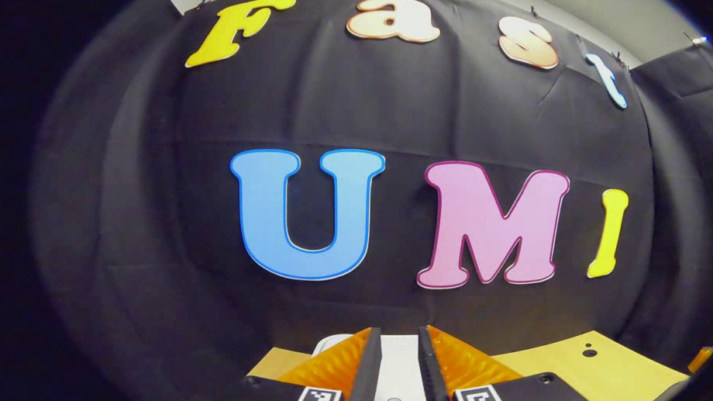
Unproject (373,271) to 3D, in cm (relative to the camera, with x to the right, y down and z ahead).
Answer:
(3.2, 16.6, 49.4)

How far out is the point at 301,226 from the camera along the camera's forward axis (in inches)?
19.24

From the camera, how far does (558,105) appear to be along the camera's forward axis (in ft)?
1.359

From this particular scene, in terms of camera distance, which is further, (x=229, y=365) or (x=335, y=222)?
(x=229, y=365)

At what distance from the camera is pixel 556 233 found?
1.414ft

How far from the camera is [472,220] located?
0.459 metres

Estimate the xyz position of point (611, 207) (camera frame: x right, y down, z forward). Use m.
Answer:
(0.667, 0.012, 0.391)

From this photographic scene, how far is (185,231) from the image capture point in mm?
521

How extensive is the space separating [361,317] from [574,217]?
22.99 inches

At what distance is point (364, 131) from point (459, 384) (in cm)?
47.5

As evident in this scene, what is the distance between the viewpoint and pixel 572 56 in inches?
15.23

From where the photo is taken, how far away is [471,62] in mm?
450

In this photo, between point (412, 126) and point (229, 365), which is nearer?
point (412, 126)

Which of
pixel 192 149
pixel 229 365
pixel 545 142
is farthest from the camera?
pixel 229 365

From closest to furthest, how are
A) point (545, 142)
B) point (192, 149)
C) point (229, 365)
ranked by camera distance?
point (545, 142), point (192, 149), point (229, 365)

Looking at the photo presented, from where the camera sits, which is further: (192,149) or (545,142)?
(192,149)

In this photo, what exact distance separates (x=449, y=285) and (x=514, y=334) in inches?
11.46

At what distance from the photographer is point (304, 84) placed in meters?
0.473

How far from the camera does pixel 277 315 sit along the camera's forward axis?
1.730 ft

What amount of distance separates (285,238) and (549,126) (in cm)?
66.2

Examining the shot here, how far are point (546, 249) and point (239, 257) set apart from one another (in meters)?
0.712

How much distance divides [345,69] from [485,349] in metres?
0.865

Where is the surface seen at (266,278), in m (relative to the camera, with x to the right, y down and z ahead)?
(-0.211, 0.194, 0.512)
